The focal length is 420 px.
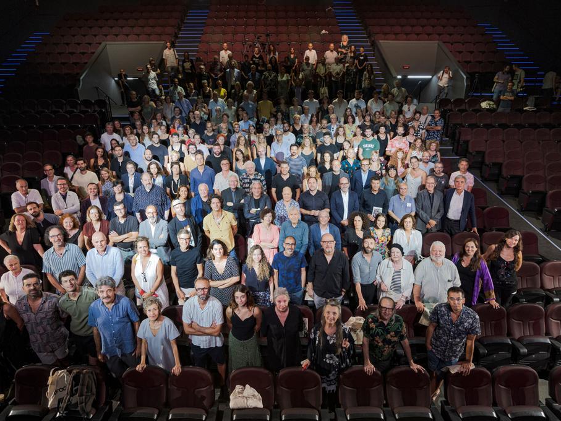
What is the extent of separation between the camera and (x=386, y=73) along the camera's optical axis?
41.8 feet

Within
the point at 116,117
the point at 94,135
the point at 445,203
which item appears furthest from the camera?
the point at 116,117

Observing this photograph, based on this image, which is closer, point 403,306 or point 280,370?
point 280,370

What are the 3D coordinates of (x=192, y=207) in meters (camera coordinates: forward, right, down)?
(5.88, -1.24, -0.04)

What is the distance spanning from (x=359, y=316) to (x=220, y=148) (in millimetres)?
3863

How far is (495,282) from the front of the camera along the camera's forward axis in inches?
183

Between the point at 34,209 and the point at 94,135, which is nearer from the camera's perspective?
the point at 34,209

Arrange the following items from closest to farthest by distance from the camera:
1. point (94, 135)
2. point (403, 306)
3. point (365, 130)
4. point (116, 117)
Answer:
1. point (403, 306)
2. point (365, 130)
3. point (94, 135)
4. point (116, 117)

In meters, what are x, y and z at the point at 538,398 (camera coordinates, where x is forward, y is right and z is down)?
(3.75, 2.26, 1.65)

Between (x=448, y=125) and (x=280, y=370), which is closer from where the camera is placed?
(x=280, y=370)

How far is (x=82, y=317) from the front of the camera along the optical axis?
389 centimetres

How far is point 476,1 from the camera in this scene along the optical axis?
647 inches

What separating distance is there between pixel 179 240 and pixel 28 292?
4.74 feet

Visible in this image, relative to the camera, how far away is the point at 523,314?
4526 mm

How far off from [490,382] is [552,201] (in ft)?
16.1

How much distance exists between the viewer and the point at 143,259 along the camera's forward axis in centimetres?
438

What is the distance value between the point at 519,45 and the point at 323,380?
15088 mm

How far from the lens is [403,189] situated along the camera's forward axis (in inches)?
220

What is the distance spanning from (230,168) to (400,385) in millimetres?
4640

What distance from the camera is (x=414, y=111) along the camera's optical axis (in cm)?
932

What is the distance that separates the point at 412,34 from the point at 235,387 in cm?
1356

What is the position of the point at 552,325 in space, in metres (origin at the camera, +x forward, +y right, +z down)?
(4.57, 2.90, 1.23)

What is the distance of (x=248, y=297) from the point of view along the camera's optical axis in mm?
3651
